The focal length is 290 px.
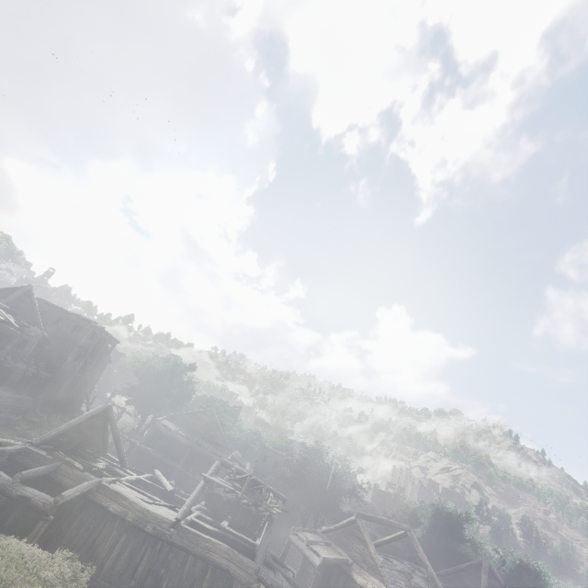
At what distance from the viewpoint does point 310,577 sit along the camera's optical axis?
72.9 ft

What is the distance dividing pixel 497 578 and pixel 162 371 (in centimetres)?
4358

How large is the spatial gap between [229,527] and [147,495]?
5462 mm

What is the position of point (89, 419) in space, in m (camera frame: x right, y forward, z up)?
(-14.09, 20.27, -8.64)

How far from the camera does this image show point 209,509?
22.1 metres

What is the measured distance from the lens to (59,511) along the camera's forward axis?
14.4m

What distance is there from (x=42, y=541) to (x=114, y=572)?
3.74m

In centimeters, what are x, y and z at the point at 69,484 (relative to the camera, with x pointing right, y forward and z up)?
(-1137, 1488, -965)

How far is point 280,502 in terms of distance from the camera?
1886cm

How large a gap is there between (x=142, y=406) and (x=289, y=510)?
24.6m

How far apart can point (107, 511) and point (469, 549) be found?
38.5 meters

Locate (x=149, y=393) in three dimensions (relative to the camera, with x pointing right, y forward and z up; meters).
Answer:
(-21.26, 43.19, -14.64)

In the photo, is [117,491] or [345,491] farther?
[345,491]

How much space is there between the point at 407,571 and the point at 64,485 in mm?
21135

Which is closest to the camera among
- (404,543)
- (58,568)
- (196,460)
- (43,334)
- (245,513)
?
(58,568)

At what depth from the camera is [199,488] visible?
56.9 ft

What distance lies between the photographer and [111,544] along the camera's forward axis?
45.8 feet

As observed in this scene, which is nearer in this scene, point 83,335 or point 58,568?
point 58,568

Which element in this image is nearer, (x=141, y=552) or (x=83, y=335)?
(x=141, y=552)

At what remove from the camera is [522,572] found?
35219mm

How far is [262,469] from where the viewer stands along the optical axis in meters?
39.8

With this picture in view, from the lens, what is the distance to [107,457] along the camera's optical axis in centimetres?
2320

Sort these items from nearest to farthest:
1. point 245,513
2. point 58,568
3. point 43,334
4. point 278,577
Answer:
point 58,568
point 278,577
point 245,513
point 43,334
